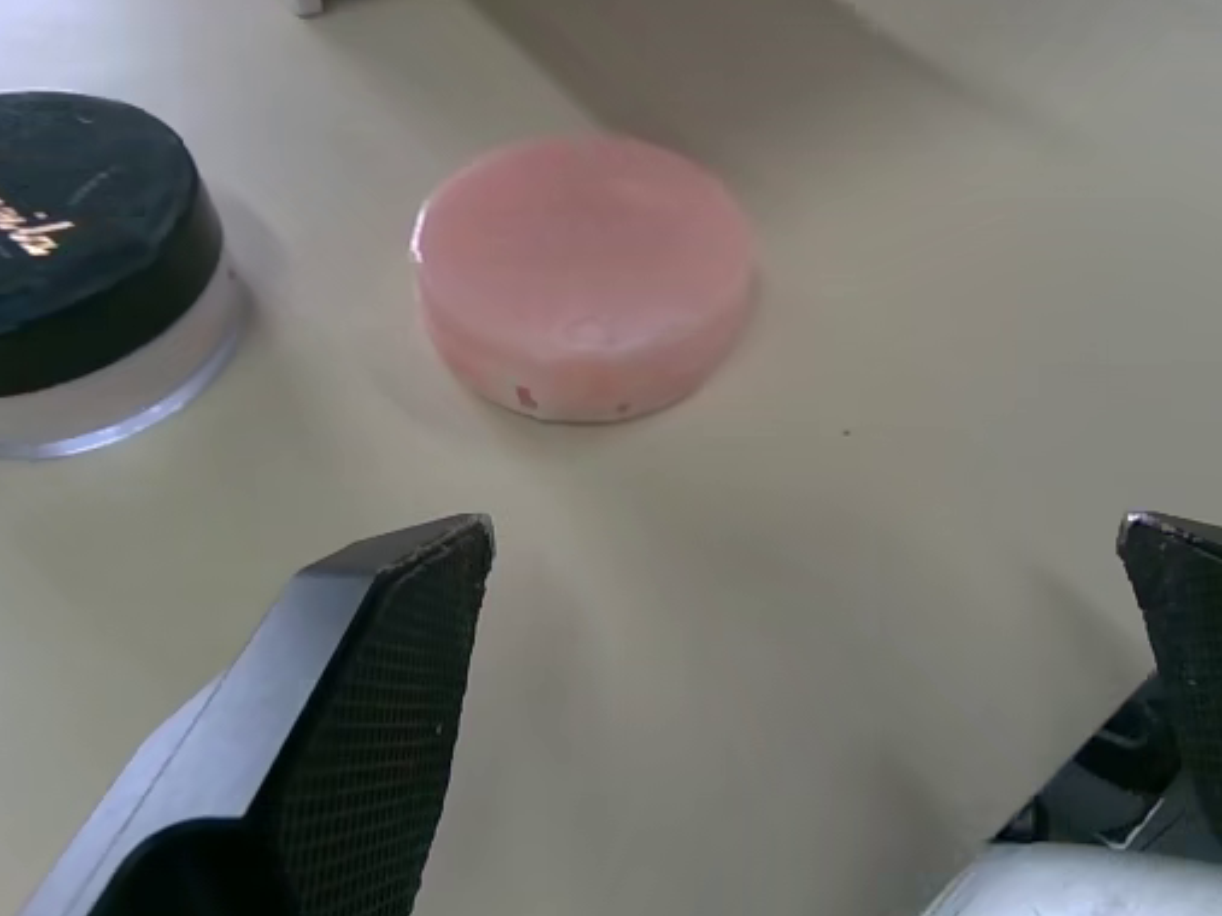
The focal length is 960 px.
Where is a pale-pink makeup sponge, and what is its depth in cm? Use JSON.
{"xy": [586, 266], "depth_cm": 15.4}
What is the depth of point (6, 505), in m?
0.133
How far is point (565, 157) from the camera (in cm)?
16.7
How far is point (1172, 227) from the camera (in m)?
0.190
